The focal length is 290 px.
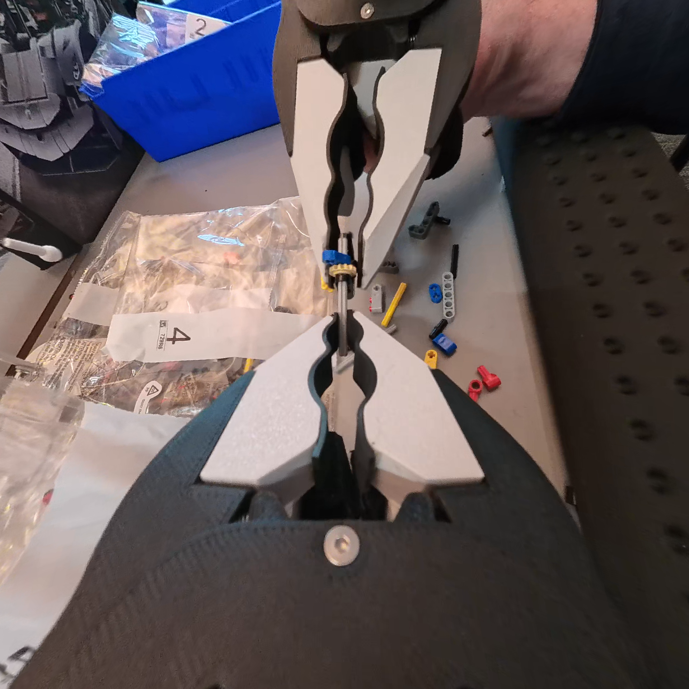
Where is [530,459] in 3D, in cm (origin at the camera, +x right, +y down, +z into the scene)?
(4.3, 2.7, 6.7)

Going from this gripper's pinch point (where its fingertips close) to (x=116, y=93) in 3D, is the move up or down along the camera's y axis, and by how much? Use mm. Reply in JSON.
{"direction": "up", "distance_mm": 292}

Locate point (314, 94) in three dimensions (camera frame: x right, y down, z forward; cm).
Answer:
(-1.4, -11.7, 13.6)

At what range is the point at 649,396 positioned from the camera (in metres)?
0.140

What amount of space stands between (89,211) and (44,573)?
1.568 ft

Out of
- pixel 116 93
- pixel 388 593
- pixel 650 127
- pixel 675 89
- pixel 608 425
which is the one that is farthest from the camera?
pixel 116 93

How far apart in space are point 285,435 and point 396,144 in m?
0.130

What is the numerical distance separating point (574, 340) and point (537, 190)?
12.0 centimetres

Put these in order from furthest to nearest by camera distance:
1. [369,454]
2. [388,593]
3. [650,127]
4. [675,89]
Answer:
[650,127]
[675,89]
[369,454]
[388,593]

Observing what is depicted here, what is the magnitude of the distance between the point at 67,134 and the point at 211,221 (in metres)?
0.296

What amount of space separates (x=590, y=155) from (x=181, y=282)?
1.117 feet

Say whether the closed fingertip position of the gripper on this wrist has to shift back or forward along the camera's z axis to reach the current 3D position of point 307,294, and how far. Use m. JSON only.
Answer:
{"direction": "forward", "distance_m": 0.093}

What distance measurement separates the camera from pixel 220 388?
7.80 inches

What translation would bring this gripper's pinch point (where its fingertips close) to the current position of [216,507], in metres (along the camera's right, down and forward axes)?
(-0.026, 0.048, -0.093)

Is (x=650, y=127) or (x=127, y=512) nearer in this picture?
(x=127, y=512)

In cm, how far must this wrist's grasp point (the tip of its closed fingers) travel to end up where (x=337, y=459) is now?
8.9

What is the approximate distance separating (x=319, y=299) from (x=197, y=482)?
0.616 ft

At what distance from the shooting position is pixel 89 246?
0.392 meters

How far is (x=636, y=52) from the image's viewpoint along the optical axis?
0.180 metres

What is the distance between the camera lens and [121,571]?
0.162 ft

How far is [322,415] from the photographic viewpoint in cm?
7.9

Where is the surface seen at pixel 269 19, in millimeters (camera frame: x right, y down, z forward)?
(-77, -333, 296)

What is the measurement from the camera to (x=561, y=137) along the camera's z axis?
0.223m

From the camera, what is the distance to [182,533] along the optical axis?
0.178 ft

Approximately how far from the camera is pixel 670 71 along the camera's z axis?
0.184 meters

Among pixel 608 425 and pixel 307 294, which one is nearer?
pixel 608 425

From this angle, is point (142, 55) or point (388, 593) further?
point (142, 55)
